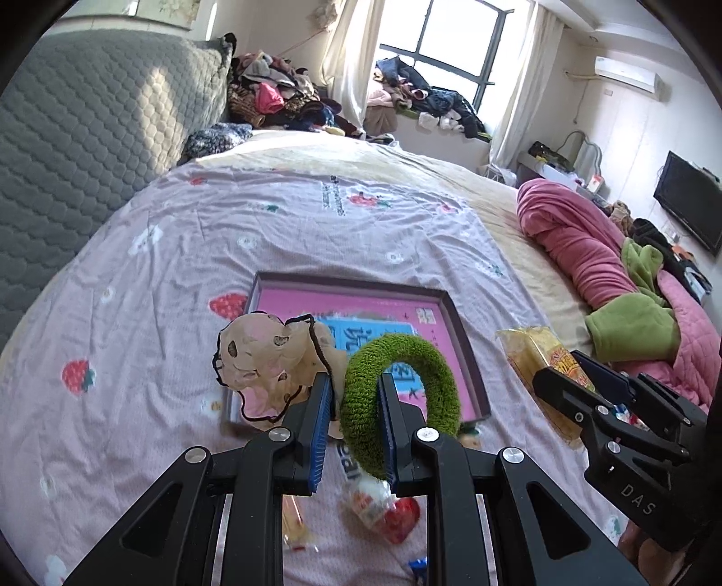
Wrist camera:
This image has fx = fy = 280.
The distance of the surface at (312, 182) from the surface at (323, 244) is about 31.5 centimetres.
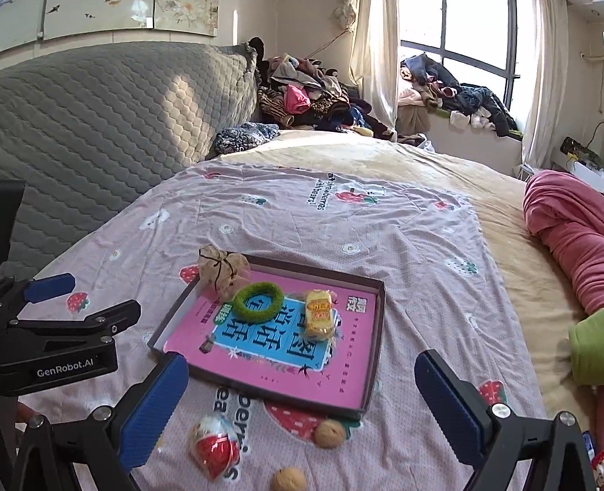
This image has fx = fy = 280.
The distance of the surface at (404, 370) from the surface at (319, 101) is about 177.3 centimetres.
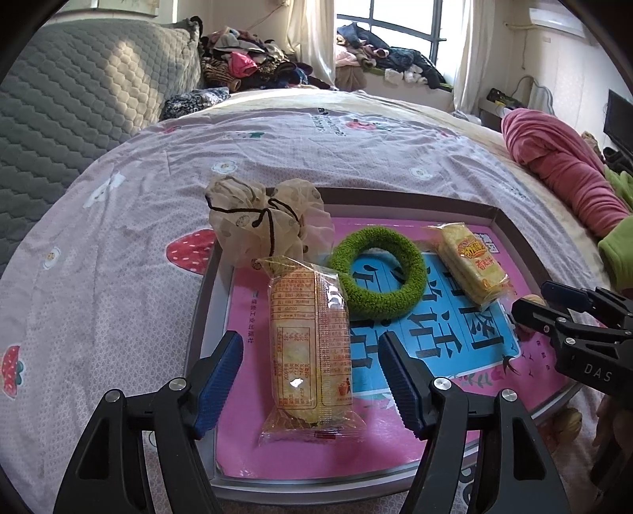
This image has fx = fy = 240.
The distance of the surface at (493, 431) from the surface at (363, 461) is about 7.6 centimetres.
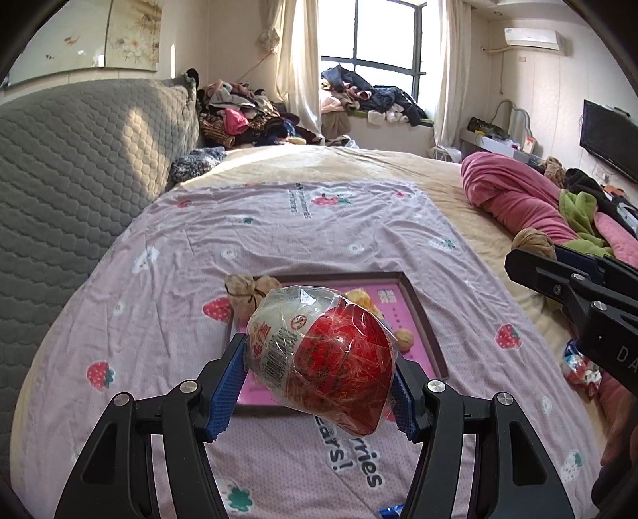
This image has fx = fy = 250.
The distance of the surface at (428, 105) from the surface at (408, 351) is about 324.2 centimetres.
